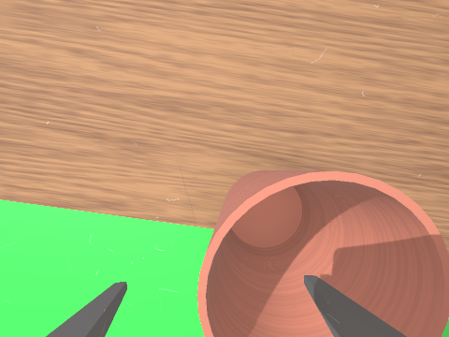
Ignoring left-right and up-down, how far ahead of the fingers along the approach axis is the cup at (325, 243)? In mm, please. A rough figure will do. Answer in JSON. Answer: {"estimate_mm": 43}
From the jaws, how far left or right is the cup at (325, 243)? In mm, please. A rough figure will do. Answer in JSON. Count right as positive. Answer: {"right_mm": 69}
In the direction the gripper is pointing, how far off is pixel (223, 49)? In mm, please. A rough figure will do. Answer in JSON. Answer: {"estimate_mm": 83}
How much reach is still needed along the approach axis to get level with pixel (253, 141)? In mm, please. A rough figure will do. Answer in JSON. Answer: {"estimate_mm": 84}
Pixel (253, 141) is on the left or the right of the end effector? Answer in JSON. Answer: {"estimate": "right"}
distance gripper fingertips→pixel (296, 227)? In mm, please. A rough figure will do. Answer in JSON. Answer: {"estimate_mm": 101}
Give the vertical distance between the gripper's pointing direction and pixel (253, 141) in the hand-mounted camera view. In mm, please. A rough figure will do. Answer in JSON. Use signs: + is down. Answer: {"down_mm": -63}
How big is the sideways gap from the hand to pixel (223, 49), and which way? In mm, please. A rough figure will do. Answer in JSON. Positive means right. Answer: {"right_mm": 7}
